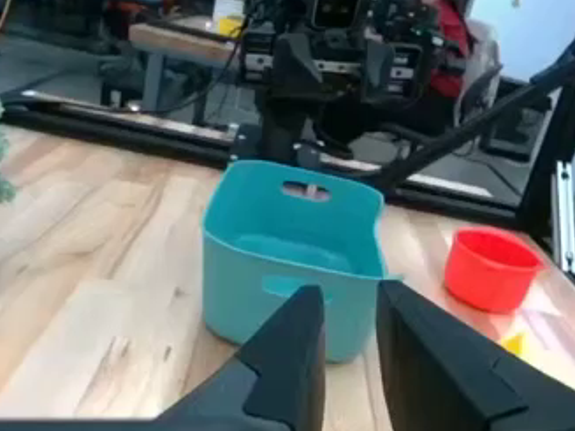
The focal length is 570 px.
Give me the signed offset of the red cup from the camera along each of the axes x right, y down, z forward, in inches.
7.1, 2.0, 20.2
